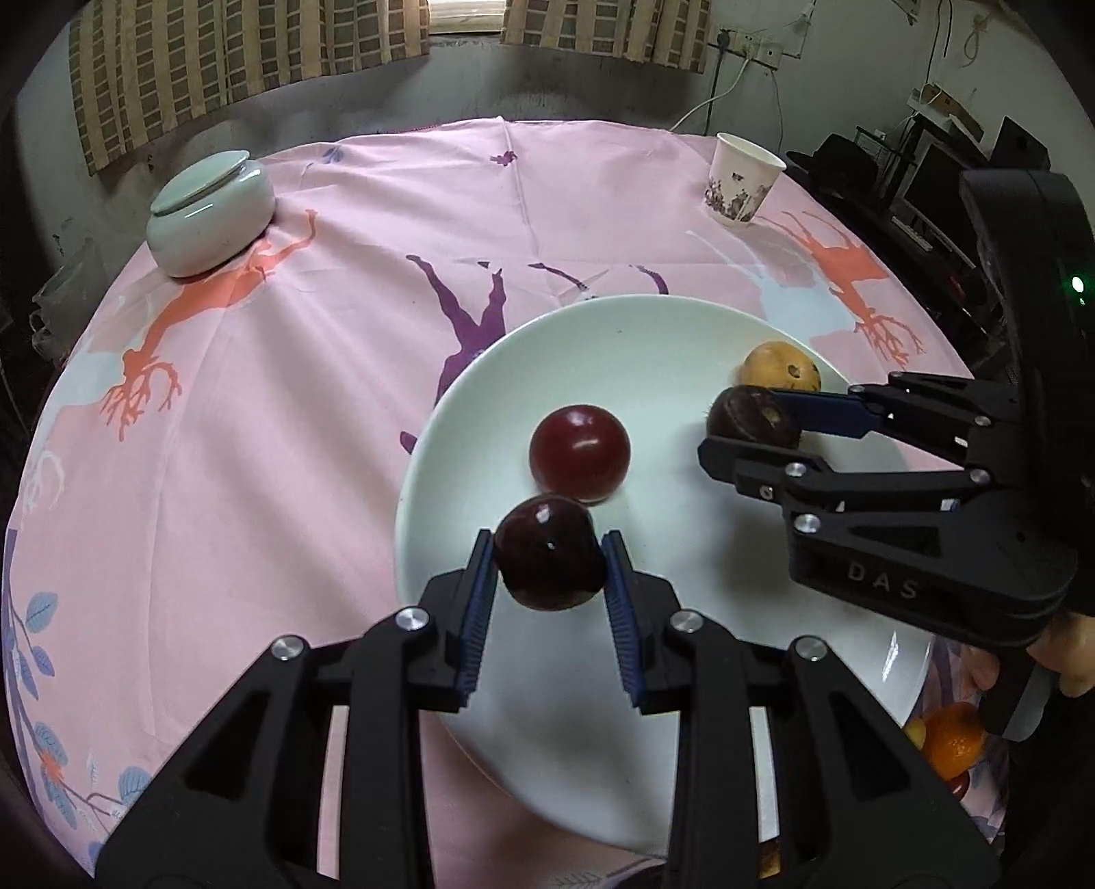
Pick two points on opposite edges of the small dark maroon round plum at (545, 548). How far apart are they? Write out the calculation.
Actual size ≈ 3.2 cm
Edge pixels: (529, 499), (566, 608)
Apparent size = √((566 - 529)² + (608 - 499)²) = 115 px
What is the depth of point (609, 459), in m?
0.154
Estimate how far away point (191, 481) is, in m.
0.161
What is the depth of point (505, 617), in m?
0.145
